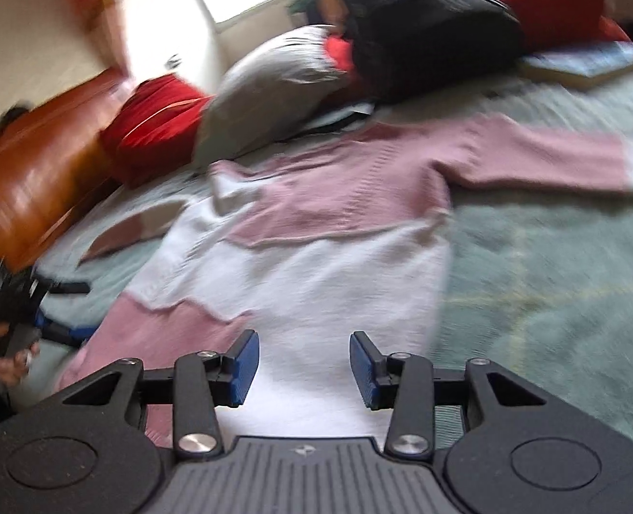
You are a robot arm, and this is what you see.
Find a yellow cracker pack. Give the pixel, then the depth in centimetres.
This image doesn't seem to have a yellow cracker pack in it.

Is a pale green blanket in the frame?
Yep.

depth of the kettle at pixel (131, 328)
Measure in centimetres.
There isn't a kettle in this view.

